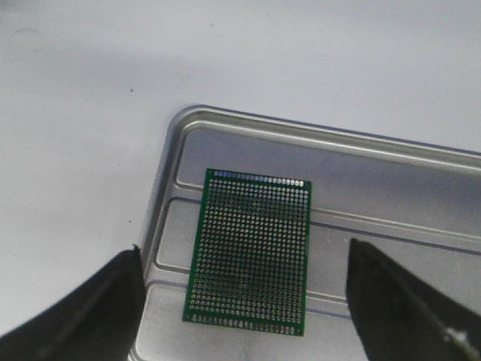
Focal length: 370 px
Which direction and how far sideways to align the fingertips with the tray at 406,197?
9.1 cm to the right.
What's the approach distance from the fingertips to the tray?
9.4 cm.
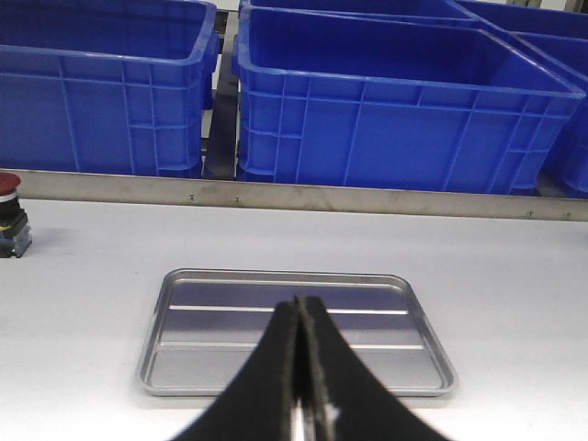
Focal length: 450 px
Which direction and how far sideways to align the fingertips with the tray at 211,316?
7.3 cm to the left.
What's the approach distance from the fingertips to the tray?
23.4 cm.
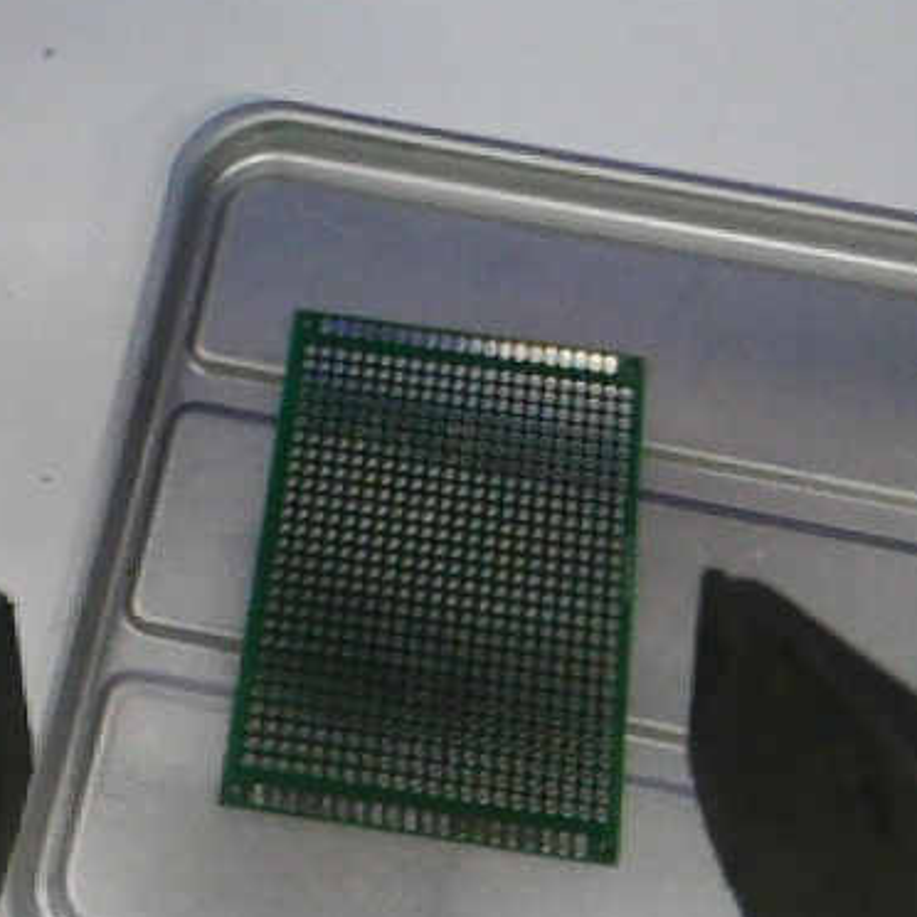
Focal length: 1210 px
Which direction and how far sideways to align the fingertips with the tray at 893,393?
9.0 cm to the right.
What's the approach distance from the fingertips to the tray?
9.3 cm.
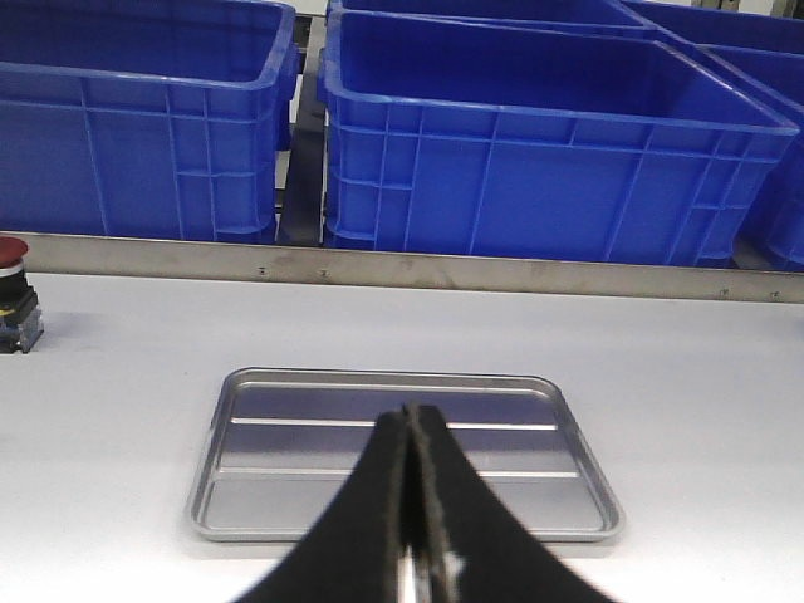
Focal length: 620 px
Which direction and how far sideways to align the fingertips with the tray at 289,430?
7.4 cm to the left.
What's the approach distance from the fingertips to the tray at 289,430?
23.8 cm.
